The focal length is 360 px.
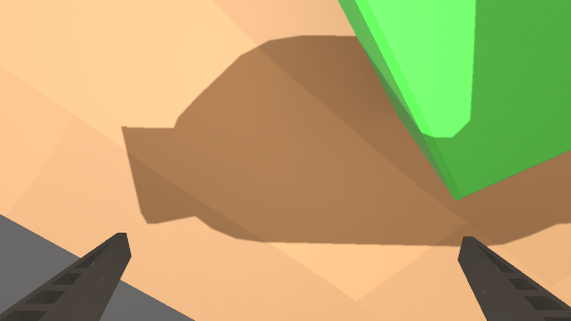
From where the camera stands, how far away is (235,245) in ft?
0.434

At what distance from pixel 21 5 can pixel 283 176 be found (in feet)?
0.285

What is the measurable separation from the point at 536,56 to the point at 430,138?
19mm

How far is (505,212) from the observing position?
4.76 inches

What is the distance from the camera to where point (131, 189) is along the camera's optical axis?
0.403 ft

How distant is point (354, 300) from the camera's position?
0.143 m

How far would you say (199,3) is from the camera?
95 mm

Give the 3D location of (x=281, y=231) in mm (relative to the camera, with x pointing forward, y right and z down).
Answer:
(128, -1, 25)

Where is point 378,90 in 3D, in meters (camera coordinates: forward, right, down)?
(0.103, 0.027, -0.020)

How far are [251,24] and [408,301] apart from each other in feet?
0.387

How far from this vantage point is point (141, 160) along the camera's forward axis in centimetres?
11.7

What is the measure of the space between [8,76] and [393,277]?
0.143m

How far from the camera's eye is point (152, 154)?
0.116 m

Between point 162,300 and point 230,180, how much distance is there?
0.213 feet

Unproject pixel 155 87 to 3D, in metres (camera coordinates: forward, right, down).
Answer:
(0.106, -0.038, -0.021)

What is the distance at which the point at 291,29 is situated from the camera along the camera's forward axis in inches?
3.80

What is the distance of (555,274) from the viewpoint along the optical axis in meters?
0.133
